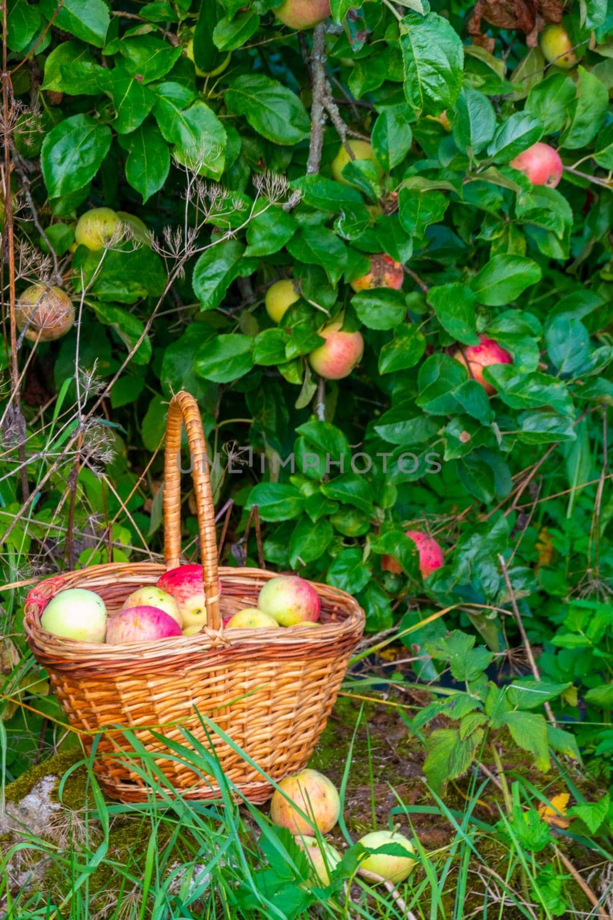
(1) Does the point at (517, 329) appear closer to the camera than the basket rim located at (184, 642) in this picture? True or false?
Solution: false
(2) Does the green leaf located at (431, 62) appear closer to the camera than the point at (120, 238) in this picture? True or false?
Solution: true
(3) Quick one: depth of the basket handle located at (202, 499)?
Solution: 135.6 centimeters
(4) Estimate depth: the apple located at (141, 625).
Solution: 139.1 centimeters
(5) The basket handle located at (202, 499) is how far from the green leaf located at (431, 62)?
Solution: 49.1 centimeters
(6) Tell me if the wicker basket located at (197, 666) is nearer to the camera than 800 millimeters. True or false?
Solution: false
